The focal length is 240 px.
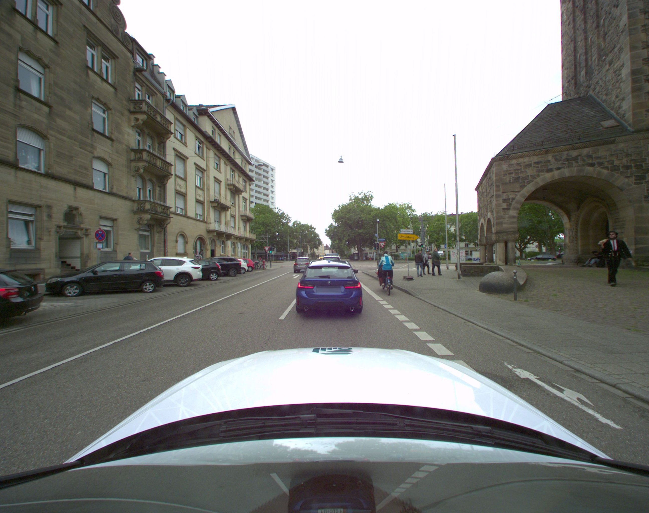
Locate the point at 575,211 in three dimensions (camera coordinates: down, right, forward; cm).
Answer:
(-290, 1655, 1633)

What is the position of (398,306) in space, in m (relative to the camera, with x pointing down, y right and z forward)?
(1.55, 2.11, 7.41)

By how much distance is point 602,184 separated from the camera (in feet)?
40.4

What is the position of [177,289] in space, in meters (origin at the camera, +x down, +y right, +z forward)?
(1.79, -7.98, 12.81)

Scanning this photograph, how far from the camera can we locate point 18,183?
11182 millimetres

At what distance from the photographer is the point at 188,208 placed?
24.8 m

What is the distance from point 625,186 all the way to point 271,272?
25.2m

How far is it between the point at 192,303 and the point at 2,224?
10048 mm

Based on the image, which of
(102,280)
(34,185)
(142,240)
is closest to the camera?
(102,280)

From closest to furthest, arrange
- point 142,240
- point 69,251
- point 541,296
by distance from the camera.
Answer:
point 541,296, point 69,251, point 142,240

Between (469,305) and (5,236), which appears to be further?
(5,236)

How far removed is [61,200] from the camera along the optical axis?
12.9 metres

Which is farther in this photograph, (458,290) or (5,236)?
(5,236)

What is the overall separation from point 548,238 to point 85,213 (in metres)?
81.0

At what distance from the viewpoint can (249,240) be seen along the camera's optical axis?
4127 cm

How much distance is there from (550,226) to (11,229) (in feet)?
258

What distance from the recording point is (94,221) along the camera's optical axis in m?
14.7

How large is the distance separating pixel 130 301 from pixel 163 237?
13646 mm

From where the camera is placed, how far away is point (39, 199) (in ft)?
39.3

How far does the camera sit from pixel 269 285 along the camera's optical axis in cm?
1350

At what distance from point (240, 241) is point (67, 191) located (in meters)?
25.5

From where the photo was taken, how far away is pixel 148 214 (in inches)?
700
